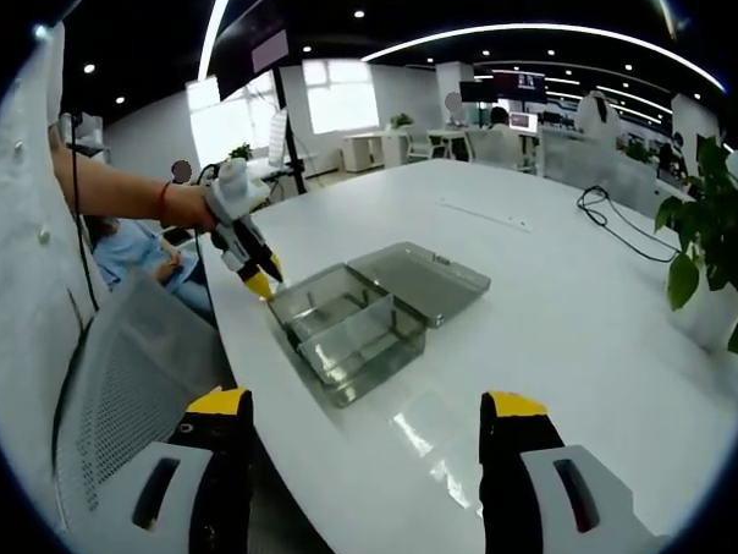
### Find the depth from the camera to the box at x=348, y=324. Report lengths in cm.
roughly 25.1 centimetres

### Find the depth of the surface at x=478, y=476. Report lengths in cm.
roughly 14.5 centimetres

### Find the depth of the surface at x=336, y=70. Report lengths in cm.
roughly 406.4 centimetres

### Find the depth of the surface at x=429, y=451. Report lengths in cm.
roughly 17.3 centimetres

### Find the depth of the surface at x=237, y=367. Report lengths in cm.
roughly 27.0 centimetres

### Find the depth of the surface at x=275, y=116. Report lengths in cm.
roughly 90.0 centimetres

